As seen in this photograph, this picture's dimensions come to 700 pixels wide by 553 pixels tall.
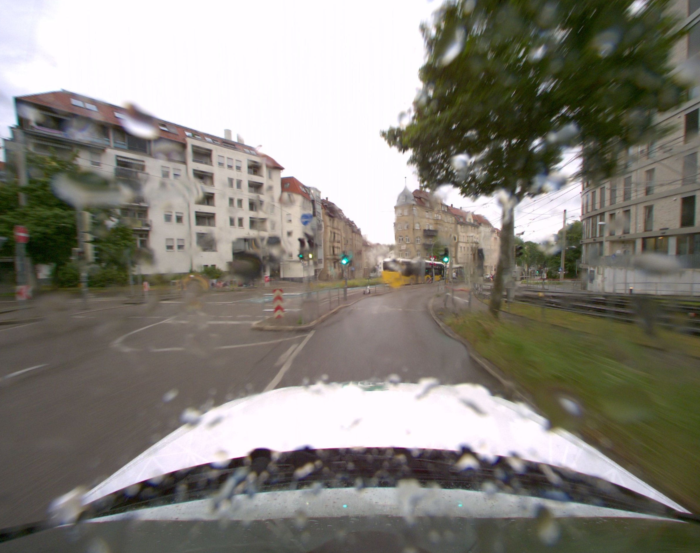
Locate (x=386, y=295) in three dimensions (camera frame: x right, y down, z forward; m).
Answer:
(2.68, 1.39, 20.63)

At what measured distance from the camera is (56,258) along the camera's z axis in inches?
807

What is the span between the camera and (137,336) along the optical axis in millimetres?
6958

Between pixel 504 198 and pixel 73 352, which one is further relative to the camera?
pixel 504 198

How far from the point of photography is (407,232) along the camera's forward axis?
66.6 metres

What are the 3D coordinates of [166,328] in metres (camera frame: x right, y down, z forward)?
(-5.21, 1.45, 8.29)

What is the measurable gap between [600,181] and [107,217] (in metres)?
30.7

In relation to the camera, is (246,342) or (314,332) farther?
(314,332)

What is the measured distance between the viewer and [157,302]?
16.6 metres

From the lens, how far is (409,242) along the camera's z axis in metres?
66.5

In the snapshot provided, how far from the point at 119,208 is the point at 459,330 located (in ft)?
90.8

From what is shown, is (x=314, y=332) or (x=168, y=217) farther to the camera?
(x=168, y=217)

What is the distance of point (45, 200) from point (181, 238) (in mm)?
17575

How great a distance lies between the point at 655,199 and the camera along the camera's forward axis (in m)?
21.3

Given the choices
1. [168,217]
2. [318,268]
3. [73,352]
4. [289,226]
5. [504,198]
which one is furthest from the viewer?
[318,268]

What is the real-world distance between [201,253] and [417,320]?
37.5 meters

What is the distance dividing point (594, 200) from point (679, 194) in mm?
10708

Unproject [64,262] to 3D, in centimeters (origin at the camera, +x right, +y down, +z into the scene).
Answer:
(-2363, -119, 2454)

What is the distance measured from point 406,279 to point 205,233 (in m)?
28.0

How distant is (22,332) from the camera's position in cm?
800

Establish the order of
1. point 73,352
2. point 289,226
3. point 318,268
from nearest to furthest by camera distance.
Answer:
point 73,352, point 289,226, point 318,268

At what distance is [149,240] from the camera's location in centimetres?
3545

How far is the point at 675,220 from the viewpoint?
19.7 m
